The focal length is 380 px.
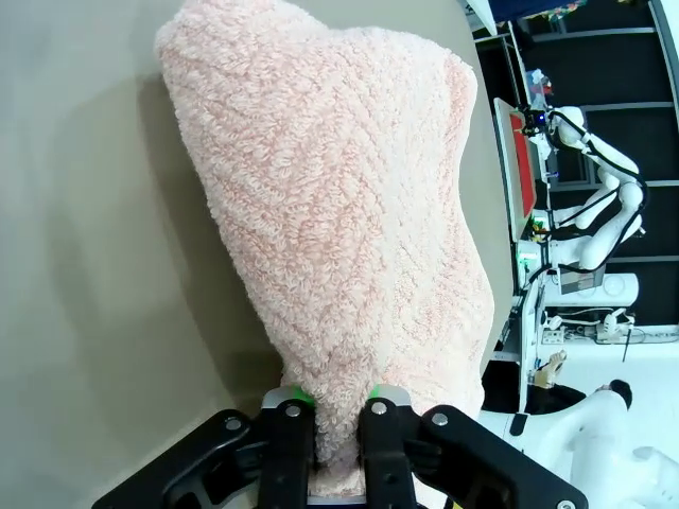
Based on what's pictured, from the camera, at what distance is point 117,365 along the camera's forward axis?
0.365 feet

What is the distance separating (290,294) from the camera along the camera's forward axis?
105 millimetres

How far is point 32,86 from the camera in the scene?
0.084 metres

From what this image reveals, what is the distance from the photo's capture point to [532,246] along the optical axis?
5.184ft

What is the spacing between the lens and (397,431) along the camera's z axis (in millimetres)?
97

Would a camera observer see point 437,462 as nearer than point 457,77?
Yes

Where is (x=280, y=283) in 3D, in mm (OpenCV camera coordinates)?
(-16, 6, 104)

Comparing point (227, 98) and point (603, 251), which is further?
point (603, 251)

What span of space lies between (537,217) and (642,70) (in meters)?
2.421

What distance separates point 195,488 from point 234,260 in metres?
0.064

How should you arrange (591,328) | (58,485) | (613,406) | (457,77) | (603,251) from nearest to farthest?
1. (58,485)
2. (457,77)
3. (613,406)
4. (603,251)
5. (591,328)

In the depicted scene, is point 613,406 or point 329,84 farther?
point 613,406

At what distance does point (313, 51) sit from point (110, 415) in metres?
0.133

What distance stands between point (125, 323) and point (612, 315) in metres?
2.868

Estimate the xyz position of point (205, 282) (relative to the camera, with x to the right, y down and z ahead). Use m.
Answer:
(-0.052, 0.009, 0.145)

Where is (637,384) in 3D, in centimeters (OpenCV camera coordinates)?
(291.8, 120.8, 280.4)

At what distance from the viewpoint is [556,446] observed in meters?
0.558

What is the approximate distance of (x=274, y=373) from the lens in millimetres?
174

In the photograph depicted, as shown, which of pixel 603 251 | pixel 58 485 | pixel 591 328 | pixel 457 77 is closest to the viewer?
pixel 58 485

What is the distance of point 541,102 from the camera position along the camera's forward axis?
3.276m

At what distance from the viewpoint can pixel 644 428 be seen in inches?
91.89

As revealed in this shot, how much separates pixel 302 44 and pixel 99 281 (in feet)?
0.321

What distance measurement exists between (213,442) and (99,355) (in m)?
0.051
